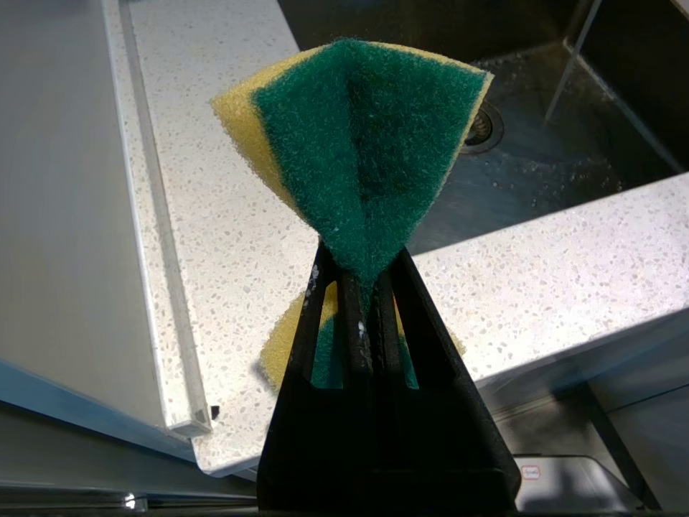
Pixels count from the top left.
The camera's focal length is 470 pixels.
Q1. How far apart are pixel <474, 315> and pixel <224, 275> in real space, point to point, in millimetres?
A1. 185 millimetres

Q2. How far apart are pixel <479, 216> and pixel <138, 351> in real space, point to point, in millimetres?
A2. 506 millimetres

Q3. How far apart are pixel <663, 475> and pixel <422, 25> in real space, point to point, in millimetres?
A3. 873 millimetres

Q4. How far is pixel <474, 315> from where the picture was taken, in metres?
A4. 0.331 metres

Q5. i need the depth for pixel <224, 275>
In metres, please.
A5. 0.352 metres

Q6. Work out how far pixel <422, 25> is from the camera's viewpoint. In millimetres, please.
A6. 684 millimetres

